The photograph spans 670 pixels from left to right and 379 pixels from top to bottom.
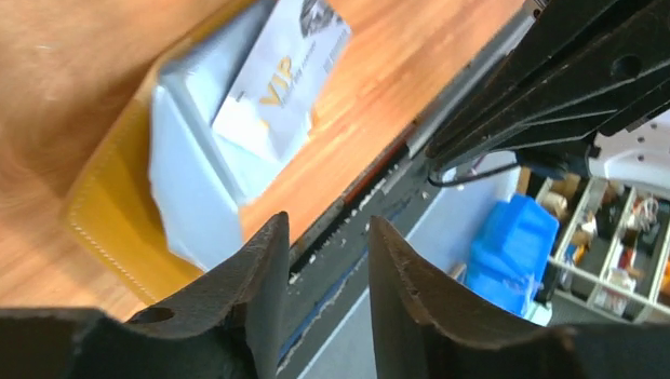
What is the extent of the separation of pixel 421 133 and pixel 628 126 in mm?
273

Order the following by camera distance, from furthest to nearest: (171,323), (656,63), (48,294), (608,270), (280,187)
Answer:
(608,270), (280,187), (48,294), (656,63), (171,323)

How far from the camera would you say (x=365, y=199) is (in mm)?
421

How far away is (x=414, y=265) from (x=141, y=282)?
0.129 m

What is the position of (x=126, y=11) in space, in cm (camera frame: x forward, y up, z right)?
(17.7, 6.9, -8.1)

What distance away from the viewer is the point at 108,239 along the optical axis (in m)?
0.173

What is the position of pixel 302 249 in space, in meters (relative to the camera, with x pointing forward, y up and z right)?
(0.369, -0.047, -0.026)

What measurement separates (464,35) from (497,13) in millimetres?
93

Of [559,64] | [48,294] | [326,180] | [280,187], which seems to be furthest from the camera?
[326,180]

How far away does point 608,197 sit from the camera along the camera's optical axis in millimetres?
4894

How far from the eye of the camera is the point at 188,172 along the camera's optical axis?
0.210 m

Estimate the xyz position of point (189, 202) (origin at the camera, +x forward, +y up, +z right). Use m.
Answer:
(0.210, -0.006, -0.065)

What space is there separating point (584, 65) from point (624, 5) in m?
0.022

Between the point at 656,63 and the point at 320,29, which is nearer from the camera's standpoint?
the point at 656,63

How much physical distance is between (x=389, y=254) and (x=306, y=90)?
0.162 metres

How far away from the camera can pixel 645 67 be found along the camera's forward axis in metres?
0.149

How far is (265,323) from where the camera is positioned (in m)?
0.090

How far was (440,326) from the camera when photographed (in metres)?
0.067

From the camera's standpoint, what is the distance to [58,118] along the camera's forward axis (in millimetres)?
172

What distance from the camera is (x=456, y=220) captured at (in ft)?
2.314

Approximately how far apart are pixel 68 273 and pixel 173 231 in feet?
0.196

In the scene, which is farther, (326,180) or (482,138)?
(326,180)
